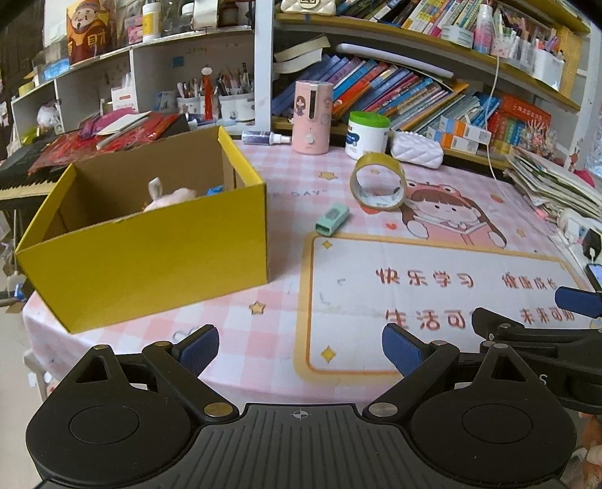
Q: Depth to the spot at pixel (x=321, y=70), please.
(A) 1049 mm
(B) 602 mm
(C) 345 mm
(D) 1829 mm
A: (B) 602 mm
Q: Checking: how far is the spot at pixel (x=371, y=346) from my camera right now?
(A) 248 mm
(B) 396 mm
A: (A) 248 mm
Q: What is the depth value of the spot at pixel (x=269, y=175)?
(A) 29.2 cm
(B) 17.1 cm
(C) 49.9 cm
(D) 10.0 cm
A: (C) 49.9 cm
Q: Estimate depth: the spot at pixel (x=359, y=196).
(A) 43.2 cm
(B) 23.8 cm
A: (A) 43.2 cm
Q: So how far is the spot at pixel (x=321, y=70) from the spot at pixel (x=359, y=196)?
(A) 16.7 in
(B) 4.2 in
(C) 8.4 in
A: (A) 16.7 in
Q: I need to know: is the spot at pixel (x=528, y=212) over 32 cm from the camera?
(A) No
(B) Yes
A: (B) Yes
